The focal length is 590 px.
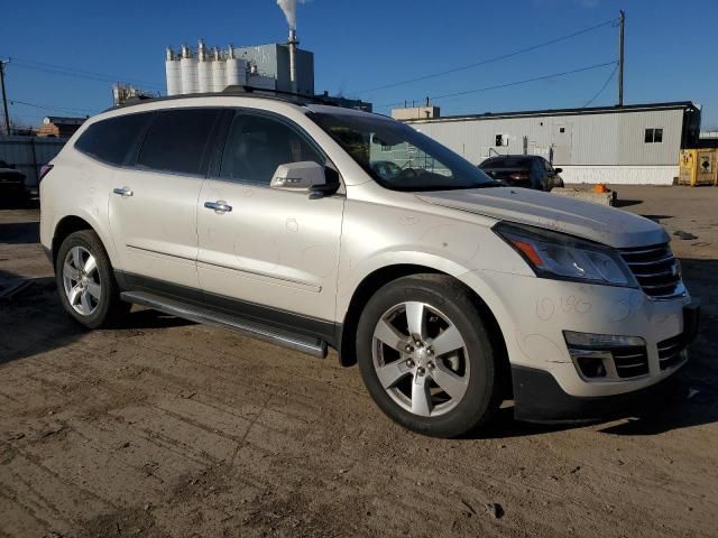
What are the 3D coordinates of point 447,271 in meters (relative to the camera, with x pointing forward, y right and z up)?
(2.96, 0.44, -0.01)

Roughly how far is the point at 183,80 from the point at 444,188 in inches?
1767

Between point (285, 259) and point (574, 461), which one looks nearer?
point (574, 461)

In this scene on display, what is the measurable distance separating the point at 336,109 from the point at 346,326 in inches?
64.7

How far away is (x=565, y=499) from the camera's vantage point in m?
2.57

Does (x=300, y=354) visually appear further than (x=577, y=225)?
Yes

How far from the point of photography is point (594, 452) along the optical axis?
299 centimetres

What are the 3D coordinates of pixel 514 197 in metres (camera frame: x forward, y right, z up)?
(3.54, 0.93, 0.43)

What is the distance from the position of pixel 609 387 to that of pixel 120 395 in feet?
9.15

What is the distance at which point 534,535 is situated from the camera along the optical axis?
7.64 ft

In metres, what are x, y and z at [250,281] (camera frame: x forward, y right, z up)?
(3.74, -0.68, -0.08)

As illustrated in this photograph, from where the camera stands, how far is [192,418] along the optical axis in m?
3.32

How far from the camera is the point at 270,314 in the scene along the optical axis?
3.71 m

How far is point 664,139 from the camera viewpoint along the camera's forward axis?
35812 millimetres

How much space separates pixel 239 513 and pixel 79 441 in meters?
1.13

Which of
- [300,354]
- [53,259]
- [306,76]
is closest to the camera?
[300,354]

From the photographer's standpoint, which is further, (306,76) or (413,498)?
(306,76)

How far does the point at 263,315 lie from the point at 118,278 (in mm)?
1585

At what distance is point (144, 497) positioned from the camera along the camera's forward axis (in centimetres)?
255

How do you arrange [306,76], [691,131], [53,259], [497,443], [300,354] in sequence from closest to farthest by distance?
[497,443] < [300,354] < [53,259] < [691,131] < [306,76]

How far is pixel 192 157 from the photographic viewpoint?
419 centimetres

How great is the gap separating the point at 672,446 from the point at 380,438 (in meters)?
1.49

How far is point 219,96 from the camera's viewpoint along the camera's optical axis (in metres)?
4.26
